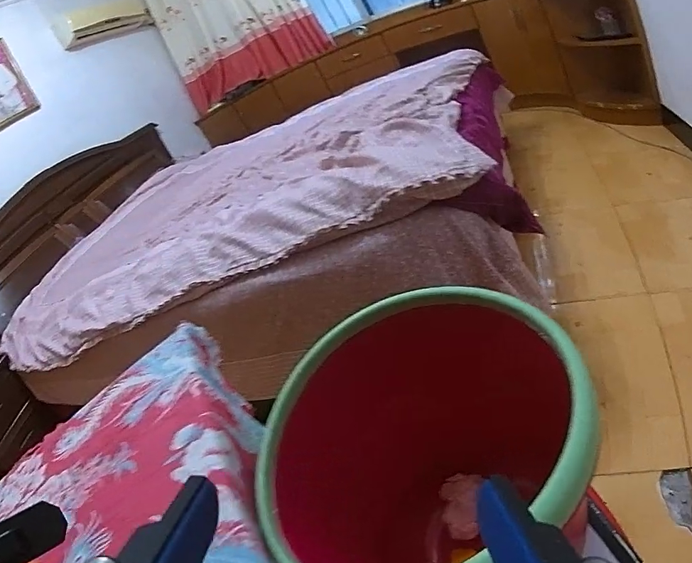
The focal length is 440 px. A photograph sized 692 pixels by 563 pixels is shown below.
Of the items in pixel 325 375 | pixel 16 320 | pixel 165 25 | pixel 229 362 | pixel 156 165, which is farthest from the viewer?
pixel 165 25

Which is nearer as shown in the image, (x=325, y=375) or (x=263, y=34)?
(x=325, y=375)

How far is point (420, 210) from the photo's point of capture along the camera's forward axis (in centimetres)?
67.8

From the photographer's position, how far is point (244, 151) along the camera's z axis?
2040 mm

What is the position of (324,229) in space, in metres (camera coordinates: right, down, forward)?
(-0.036, -0.089, 0.735)

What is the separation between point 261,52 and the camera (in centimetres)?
299.7

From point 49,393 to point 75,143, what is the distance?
5.620 feet

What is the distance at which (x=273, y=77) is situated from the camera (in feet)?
9.821

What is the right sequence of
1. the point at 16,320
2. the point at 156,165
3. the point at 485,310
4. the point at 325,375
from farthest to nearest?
1. the point at 156,165
2. the point at 16,320
3. the point at 325,375
4. the point at 485,310

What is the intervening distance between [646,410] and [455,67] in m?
1.395

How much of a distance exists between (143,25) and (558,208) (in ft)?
11.280

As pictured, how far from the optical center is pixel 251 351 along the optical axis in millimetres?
880

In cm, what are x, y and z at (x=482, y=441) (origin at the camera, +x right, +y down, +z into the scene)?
(14.0, 15.8, 40.5)

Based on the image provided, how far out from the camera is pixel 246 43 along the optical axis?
2.981 metres

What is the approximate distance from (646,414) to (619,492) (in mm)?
182

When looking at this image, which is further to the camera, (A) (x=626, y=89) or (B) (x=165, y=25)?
(B) (x=165, y=25)

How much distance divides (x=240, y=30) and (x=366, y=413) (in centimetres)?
342.7

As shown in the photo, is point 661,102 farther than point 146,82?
No

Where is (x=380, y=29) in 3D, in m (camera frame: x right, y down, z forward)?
(0.226, -1.740, 2.616)

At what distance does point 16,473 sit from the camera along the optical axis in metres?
0.417

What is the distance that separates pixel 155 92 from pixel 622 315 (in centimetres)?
340.9

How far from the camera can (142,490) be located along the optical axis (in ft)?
0.920

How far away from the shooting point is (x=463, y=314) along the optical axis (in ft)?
1.082
